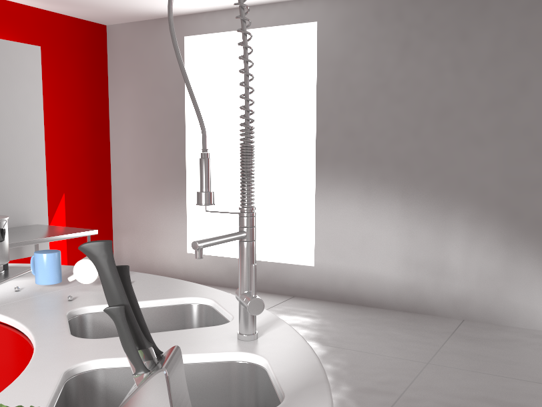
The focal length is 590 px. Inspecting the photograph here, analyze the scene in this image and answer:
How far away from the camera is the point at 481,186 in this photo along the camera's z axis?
4504 mm

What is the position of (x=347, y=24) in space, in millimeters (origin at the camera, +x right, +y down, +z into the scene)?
(629, -1471, 4931)

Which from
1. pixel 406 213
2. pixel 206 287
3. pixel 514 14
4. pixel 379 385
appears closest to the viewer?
pixel 206 287

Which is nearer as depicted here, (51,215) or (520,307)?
(520,307)

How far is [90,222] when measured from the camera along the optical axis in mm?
6110

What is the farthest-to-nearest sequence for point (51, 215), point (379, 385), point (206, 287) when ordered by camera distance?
point (51, 215), point (379, 385), point (206, 287)

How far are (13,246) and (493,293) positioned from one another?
3537mm

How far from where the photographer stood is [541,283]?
4344 mm

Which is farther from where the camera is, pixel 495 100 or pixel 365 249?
pixel 365 249

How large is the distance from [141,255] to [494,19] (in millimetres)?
3995

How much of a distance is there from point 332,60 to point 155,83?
6.27 feet

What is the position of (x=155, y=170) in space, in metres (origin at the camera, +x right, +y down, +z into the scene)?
(-1.18, -0.33, 6.05)

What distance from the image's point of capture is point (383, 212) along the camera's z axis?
490cm

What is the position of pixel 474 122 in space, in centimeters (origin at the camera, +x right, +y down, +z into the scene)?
(154, -61, 450)

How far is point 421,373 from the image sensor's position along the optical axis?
11.5 feet

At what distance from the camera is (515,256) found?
14.5 ft

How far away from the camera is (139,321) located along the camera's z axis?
773 mm

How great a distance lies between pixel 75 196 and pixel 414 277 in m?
3.39

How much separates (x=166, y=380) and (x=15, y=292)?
4.32 feet

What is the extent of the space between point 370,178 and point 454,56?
45.0 inches

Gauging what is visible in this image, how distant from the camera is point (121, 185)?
6281 mm

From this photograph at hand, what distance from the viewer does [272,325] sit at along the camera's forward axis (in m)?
1.49
